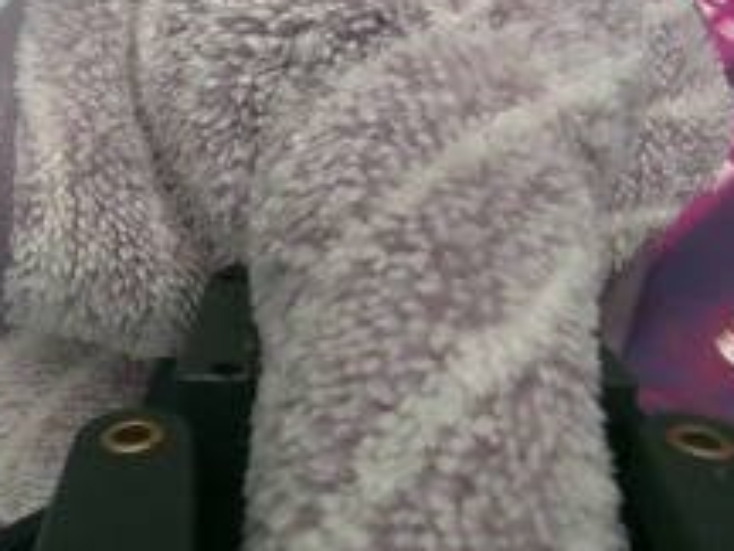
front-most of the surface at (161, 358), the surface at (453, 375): surface at (453, 375)
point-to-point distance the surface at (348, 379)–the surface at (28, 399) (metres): 0.057
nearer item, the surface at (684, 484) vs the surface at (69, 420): surface at (684, 484)
